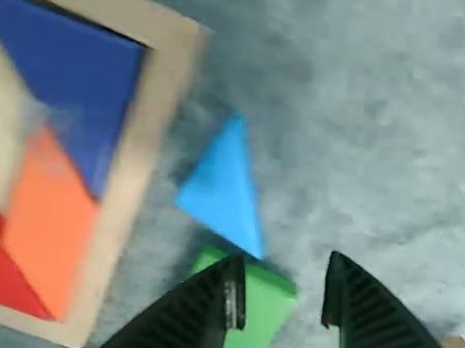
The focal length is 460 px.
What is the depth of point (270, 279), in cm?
15.6
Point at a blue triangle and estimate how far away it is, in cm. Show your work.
Position in the image: (217, 194)
Edges: (176, 198), (253, 186)
Apparent size = sqrt((253 - 176)**2 + (198 - 186)**2) = 78 px
Actual size ~ 2.4 cm
Depth = focal length * actual size / apparent size = 460 * 2.4 / 78 = 14.2 cm
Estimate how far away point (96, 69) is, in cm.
12.7
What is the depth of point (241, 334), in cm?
16.1
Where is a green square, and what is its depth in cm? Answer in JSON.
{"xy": [270, 290], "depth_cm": 15.4}
